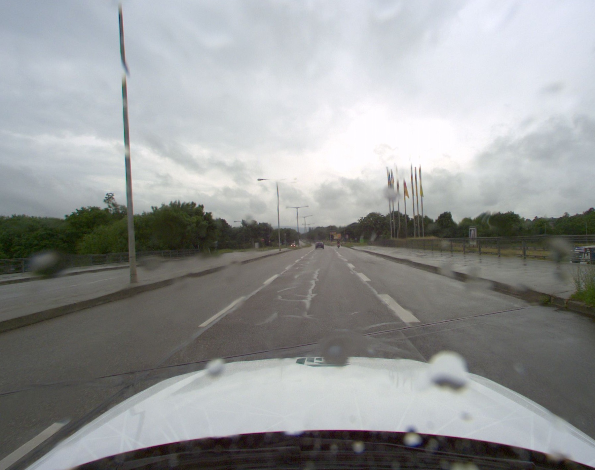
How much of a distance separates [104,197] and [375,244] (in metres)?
53.9

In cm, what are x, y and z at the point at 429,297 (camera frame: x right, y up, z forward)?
(322, -150, 759)

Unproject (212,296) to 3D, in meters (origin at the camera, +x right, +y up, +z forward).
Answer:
(-2.24, -1.62, 8.72)

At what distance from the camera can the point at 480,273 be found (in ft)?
33.3

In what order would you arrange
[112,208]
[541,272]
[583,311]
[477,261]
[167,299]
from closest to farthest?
[583,311]
[167,299]
[541,272]
[477,261]
[112,208]

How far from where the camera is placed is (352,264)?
18492 mm

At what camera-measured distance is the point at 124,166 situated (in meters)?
11.0

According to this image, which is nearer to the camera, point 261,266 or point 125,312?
point 125,312

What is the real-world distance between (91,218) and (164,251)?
47.9 metres

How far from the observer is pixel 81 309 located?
7.60m

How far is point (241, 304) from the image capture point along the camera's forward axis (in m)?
7.51

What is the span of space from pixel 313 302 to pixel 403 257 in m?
14.2

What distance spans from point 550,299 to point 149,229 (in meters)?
47.9

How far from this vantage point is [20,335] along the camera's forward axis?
217 inches

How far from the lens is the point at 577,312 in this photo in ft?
18.3

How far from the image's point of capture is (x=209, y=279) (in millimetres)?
12847

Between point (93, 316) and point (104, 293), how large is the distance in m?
2.03

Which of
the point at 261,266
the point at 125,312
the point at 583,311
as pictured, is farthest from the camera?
the point at 261,266

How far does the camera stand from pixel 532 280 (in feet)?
27.2

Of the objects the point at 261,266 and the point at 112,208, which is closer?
the point at 261,266

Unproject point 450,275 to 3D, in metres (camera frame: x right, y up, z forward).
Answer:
(5.94, -1.53, 12.00)

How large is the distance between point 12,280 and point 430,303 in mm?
22952
